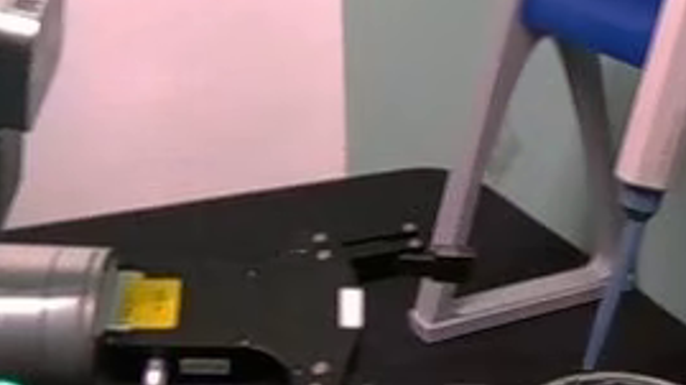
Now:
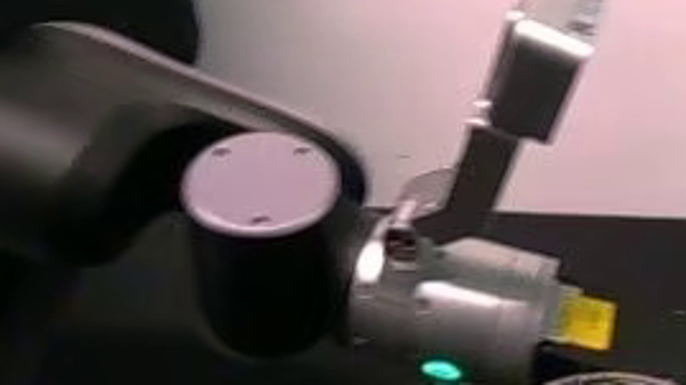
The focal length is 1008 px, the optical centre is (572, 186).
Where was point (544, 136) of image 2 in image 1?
[25, 125]
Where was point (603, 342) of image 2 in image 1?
[170, 321]
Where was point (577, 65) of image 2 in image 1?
[31, 44]
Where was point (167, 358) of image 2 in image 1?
out of view
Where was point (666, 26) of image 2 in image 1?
out of view
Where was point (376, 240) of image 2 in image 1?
out of view
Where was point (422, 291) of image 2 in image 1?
out of view
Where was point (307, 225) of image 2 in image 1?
out of view
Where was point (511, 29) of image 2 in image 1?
out of view
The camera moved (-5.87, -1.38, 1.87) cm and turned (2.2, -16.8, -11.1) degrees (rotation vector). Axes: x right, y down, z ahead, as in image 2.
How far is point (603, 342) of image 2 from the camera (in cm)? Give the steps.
In image 1: (170, 321)
Lens distortion: small
Without the rotation = (170, 321) rotated by (-2.2, 16.8, 11.1) degrees = (462, 302)
Shift in x = 462 - 603 = -141 px
Pixels from centre = 462 - 572 = -110 px
Depth = (focal length * move right - pixels from centre * move ahead) / shift = (1008 * (-5.87) - (-110) * 1.87) / (-141) = (-5916.96 - (-205.7)) / (-141) = -5711.26 / (-141) = 40.5 cm
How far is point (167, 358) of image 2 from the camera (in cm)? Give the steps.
In image 1: out of view, so can't triangulate
Depth by eye: about 57.2 cm
